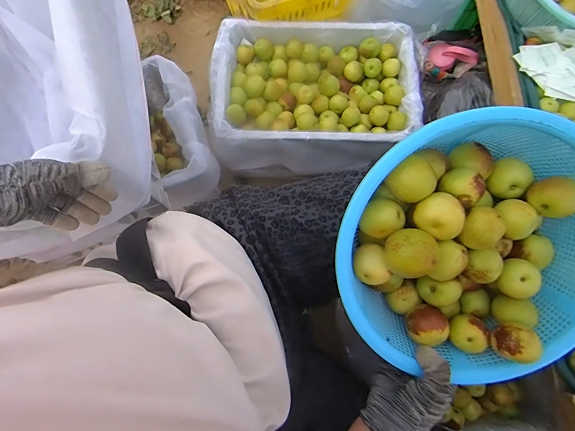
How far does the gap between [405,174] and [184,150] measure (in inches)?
19.59

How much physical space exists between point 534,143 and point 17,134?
2.511 feet

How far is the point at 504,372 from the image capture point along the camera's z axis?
33.9 cm

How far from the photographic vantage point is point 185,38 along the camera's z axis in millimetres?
1018

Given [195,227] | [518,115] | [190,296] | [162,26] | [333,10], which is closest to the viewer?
[518,115]

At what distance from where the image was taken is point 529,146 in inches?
13.09

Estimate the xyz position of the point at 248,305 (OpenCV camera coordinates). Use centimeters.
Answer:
(-3.9, 9.0, 33.3)

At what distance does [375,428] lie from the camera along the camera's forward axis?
0.34 meters

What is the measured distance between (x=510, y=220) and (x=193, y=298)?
31.9 centimetres

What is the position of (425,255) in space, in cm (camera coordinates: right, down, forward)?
(12.1, 3.5, 29.3)

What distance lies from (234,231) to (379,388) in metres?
0.24

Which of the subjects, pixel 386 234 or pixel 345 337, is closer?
pixel 386 234

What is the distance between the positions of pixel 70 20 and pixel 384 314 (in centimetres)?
54.7

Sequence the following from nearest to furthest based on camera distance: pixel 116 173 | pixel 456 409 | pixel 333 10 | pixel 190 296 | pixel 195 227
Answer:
pixel 190 296
pixel 195 227
pixel 116 173
pixel 456 409
pixel 333 10

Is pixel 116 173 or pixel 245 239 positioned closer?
pixel 245 239

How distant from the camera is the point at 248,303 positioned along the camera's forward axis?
13.13 inches

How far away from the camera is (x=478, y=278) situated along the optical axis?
33.3 centimetres

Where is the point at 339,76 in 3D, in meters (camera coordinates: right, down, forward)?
(0.122, -0.331, 0.799)

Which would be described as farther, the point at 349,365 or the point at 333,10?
the point at 333,10

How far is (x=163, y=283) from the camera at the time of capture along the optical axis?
0.34m

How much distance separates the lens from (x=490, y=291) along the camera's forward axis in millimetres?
378

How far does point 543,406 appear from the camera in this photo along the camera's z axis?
56.2cm

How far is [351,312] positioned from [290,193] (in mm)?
166
